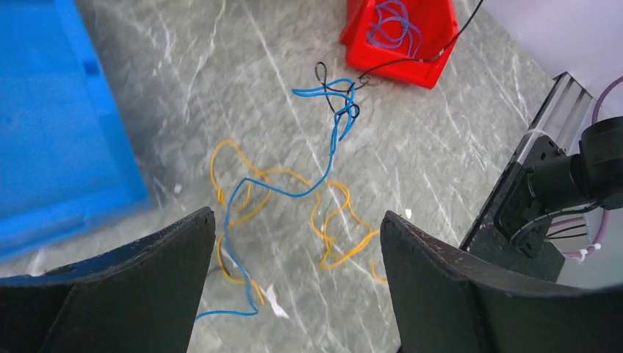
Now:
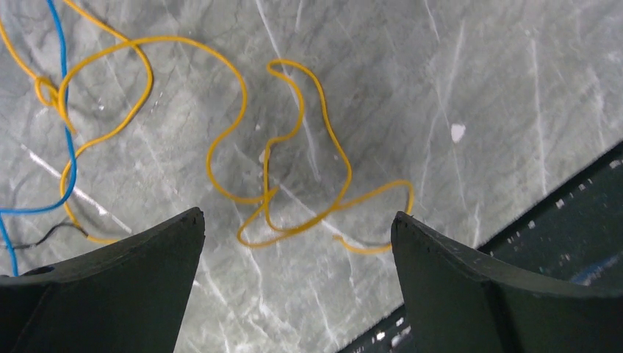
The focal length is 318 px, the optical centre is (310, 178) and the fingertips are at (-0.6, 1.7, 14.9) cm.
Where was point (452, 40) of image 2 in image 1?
[393, 173]
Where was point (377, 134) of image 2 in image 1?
[373, 215]
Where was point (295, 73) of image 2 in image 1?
[333, 187]
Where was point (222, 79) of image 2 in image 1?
[302, 190]
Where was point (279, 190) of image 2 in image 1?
[333, 246]
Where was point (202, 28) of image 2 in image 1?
[293, 168]
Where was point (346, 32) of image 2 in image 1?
[352, 171]
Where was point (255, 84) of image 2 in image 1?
[316, 193]
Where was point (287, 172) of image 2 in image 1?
[336, 236]
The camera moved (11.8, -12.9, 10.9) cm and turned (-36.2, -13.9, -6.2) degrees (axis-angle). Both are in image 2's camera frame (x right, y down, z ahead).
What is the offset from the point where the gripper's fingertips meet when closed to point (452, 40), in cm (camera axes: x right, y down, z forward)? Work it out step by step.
Same point in image 1: (393, 173)
Lens distortion: small
Corrected for the turn = (393, 173) rotated by (36.2, 13.9, 6.2) degrees = (535, -60)
Disparity in y = -60 - 40 = -100 px
Pixels from centre = -60 - 178 = -238 px
Depth = (focal length · move down - pixels from centre · move ahead) / disparity = (318 · (-12.9) - (-238) · 10.9) / (-100) = (-4102.2 - (-2594.2)) / (-100) = -1508 / (-100) = 15.1 cm
Right of the camera = (x - centre x) · depth / focal length = (452 - 310) · 15.1 / 318 = 6.7 cm
Down from the camera = (y - centre y) · depth / focal length = (40 - 178) · 15.1 / 318 = -6.6 cm
Offset = (right, down, depth) - fingertips = (6.7, -6.6, 15.1) - (-0.6, 1.7, 14.9) = (7.3, -8.3, 0.2) cm
Between the fingers? no
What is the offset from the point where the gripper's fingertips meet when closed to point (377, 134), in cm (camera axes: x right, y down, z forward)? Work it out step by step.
Same point in image 1: (373, 215)
Lens distortion: small
Corrected for the turn = (373, 215) rotated by (36.2, 13.9, 6.2) degrees = (485, 4)
Disparity in y = 4 - 134 = -130 px
Pixels from centre = 4 - 178 = -174 px
Depth = (focal length · move down - pixels from centre · move ahead) / disparity = (318 · (-12.9) - (-174) · 10.9) / (-130) = (-4102.2 - (-1896.6)) / (-130) = -2205.6 / (-130) = 17.0 cm
Right of the camera = (x - centre x) · depth / focal length = (377 - 310) · 17.0 / 318 = 3.6 cm
Down from the camera = (y - centre y) · depth / focal length = (134 - 178) · 17.0 / 318 = -2.4 cm
Offset = (right, down, depth) - fingertips = (3.6, -2.4, 17.0) - (-0.6, 1.7, 14.9) = (4.2, -4.1, 2.1) cm
Between the fingers? no
